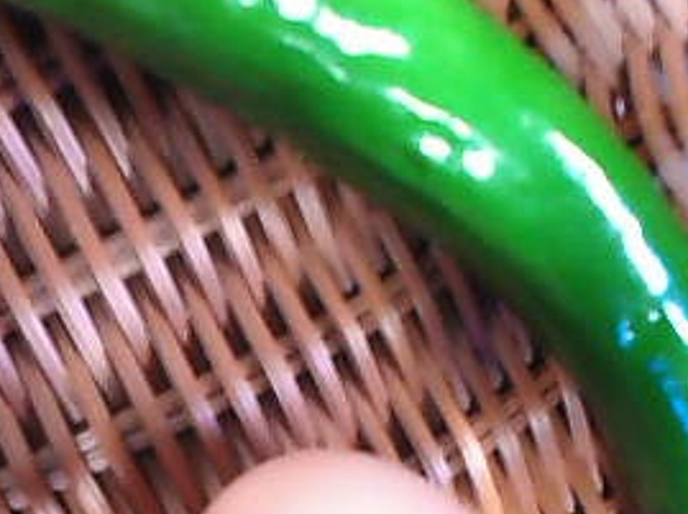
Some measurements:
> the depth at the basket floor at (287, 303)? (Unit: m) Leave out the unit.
0.147
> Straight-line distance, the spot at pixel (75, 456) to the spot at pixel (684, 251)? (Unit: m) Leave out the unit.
0.077
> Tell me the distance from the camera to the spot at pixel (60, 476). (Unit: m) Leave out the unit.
0.144
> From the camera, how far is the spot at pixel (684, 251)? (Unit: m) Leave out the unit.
0.128
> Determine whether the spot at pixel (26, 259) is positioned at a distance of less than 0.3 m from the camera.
yes
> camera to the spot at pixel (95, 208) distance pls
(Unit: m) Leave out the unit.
0.144
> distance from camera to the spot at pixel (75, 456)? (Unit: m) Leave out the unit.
0.144
